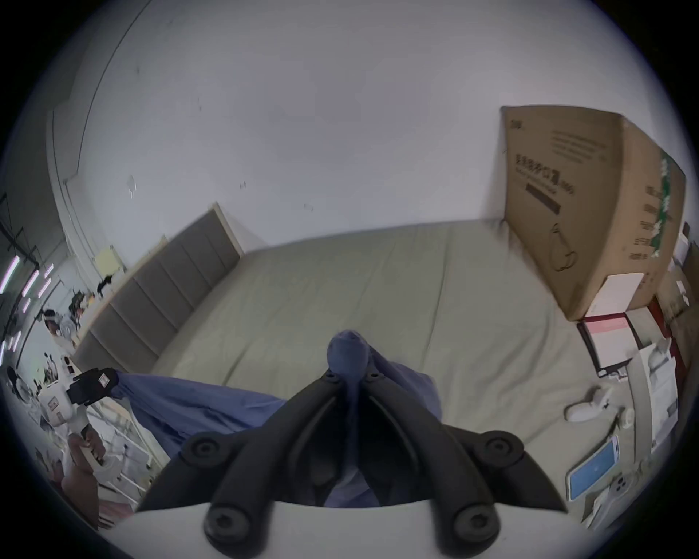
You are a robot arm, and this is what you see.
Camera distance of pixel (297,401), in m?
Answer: It's about 0.074 metres away.
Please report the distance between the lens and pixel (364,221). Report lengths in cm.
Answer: Its depth is about 95.7 centimetres.
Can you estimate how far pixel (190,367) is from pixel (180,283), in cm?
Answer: ~48.2 centimetres
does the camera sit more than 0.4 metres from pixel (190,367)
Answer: yes
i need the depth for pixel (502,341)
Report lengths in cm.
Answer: About 37.1 centimetres from the camera.
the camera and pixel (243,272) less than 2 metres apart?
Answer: yes
